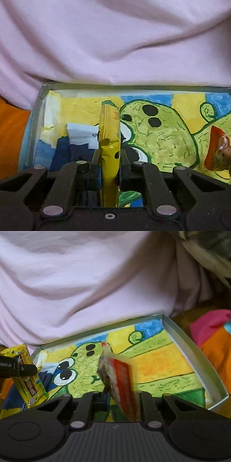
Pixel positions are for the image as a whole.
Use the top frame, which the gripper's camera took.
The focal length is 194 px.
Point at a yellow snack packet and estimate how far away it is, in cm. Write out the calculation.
Location: (109, 134)
Edges: (99, 154), (119, 154)
Span in pixels = 119 - 99 = 20 px
Actual span ≈ 1.2 cm
Distance from the camera = focal length × actual span / span in pixels = 194 × 1.2 / 20 = 11.6 cm
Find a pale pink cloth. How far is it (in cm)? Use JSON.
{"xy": [95, 7], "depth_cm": 22.7}
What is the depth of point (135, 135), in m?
0.257
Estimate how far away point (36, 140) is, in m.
0.209
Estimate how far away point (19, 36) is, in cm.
21.5
